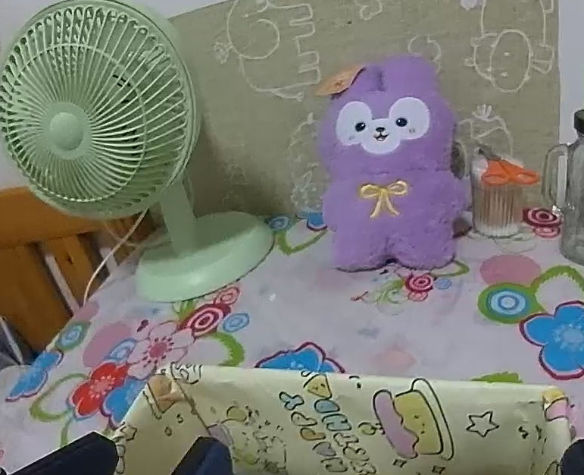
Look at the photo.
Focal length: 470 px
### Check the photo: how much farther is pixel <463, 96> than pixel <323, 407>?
27.6cm

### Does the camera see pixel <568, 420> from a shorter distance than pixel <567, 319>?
yes

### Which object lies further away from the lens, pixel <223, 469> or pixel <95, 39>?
pixel <95, 39>

